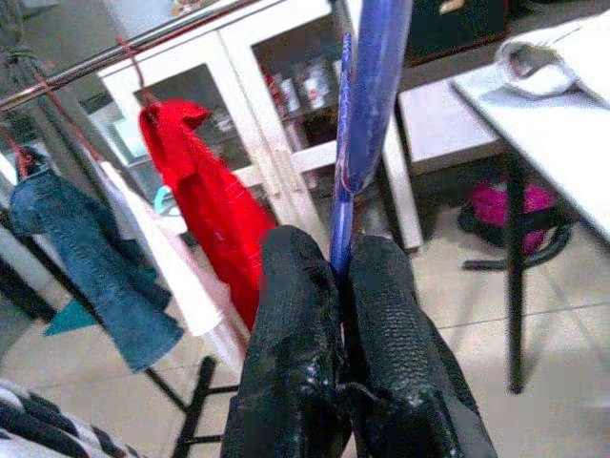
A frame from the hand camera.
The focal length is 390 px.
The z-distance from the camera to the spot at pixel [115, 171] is 0.589 m.
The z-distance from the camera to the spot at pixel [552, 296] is 1.006 m.
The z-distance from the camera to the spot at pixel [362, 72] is 0.062 m.
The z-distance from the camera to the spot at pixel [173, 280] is 0.594 m.
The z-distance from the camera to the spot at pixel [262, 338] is 0.064 m.
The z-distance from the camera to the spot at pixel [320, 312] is 0.066 m.
